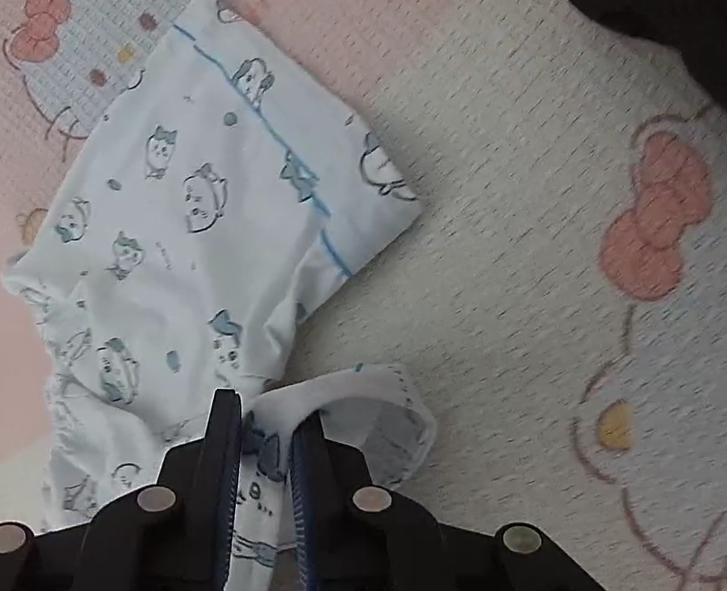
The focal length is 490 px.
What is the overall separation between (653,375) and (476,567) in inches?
3.63

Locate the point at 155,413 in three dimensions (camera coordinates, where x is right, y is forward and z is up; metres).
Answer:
(-0.114, 0.250, -0.068)

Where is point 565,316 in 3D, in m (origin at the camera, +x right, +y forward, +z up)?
(0.066, 0.148, -0.007)

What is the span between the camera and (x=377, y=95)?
20.6 centimetres

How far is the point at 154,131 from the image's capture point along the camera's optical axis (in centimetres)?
30.2

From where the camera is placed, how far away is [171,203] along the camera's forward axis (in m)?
0.275

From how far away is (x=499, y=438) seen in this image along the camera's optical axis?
154mm

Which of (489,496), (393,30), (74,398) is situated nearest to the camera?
(489,496)

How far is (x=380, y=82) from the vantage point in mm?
207

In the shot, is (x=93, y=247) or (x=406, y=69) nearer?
(x=406, y=69)

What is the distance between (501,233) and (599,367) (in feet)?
0.188

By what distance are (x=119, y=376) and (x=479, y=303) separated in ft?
0.738

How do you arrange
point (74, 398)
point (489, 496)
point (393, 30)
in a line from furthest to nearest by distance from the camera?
1. point (74, 398)
2. point (393, 30)
3. point (489, 496)

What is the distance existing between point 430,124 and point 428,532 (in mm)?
159

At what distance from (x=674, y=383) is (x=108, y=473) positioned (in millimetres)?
295

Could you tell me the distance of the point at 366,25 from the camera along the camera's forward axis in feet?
0.708

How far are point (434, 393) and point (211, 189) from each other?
16.5 cm

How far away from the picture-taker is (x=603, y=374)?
0.138 metres

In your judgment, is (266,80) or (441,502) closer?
(441,502)

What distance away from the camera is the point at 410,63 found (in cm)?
19.9

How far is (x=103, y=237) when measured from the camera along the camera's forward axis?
31.6 cm

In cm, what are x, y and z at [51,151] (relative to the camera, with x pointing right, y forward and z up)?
(-26.5, 34.4, 12.4)

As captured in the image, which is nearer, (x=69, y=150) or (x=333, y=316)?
(x=333, y=316)
